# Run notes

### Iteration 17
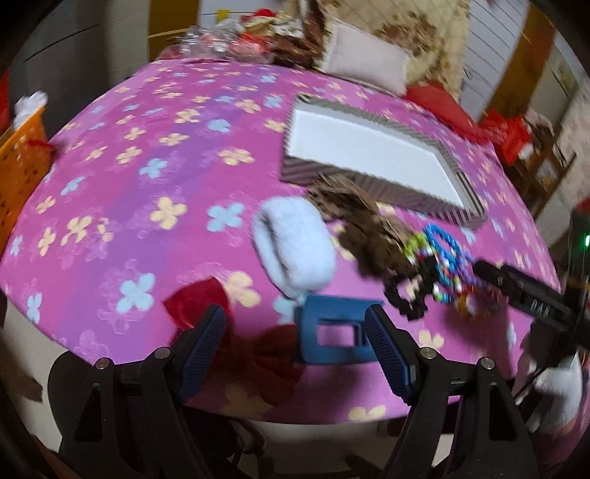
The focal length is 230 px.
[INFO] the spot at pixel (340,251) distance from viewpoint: 219 millimeters
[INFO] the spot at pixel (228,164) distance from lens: 259 millimeters

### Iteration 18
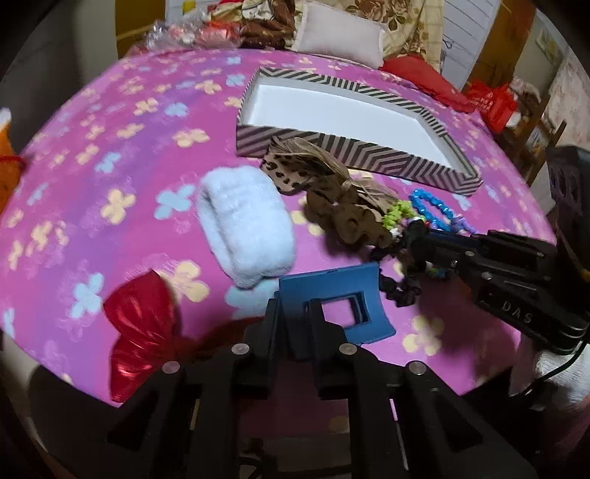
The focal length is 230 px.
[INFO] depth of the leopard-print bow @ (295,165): 191 millimeters
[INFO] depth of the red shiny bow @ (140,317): 106 millimeters

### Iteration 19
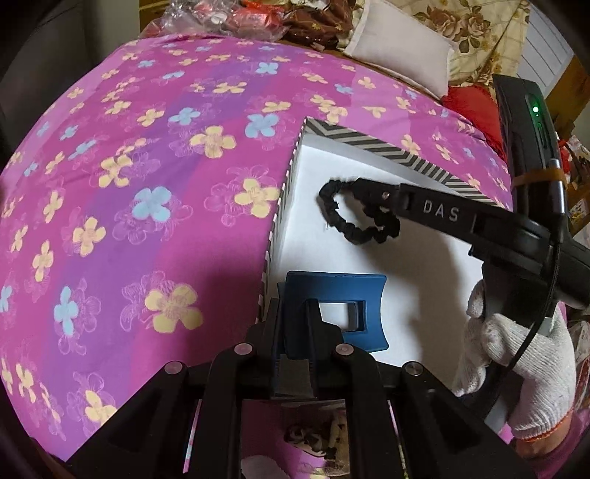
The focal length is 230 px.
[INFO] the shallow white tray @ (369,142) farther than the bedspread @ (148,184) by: 35 millimeters
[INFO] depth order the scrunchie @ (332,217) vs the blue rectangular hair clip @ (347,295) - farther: the scrunchie
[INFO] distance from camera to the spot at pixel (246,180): 193 millimeters

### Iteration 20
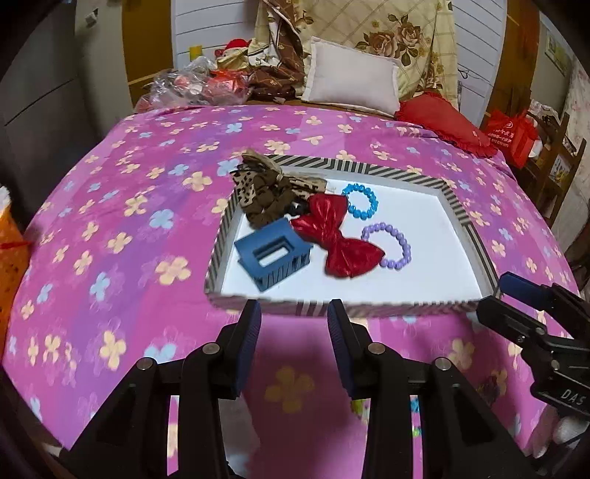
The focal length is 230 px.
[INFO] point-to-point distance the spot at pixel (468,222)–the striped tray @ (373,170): 170 millimeters
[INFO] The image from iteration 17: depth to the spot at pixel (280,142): 305 millimeters

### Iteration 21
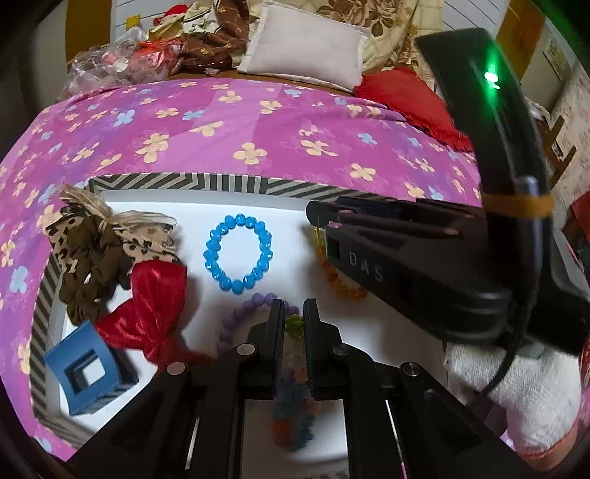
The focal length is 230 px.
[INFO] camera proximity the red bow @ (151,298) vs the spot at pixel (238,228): the red bow @ (151,298)
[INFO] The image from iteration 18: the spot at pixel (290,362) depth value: 130 millimeters
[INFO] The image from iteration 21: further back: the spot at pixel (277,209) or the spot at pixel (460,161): the spot at pixel (460,161)
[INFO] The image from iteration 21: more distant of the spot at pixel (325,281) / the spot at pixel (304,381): the spot at pixel (325,281)
